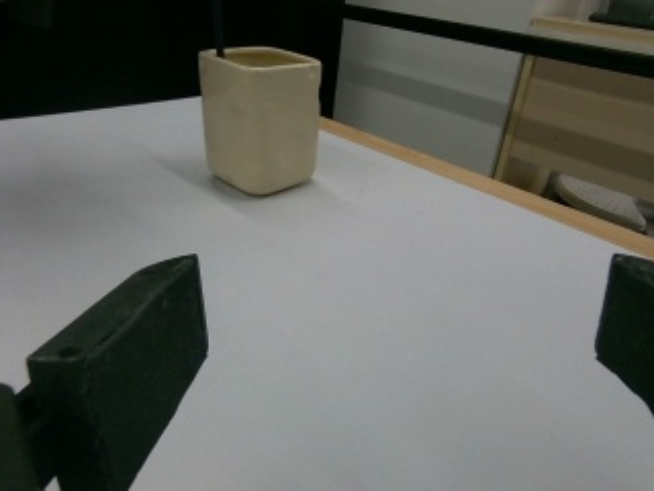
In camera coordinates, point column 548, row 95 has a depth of 1310 mm.
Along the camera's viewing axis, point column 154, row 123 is 543 mm out.
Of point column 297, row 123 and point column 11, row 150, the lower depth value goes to point column 297, row 123.
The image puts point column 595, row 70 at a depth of 1195 mm.
